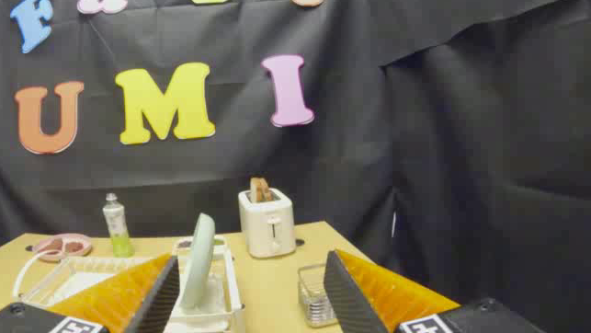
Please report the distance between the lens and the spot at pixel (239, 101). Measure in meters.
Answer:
1.024 meters
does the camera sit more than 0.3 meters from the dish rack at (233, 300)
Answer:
Yes
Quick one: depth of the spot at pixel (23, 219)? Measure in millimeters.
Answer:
767 millimeters
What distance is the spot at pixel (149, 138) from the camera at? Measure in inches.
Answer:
37.1 inches
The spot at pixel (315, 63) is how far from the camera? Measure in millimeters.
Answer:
1062 millimeters
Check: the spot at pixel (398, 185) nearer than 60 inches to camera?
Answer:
Yes
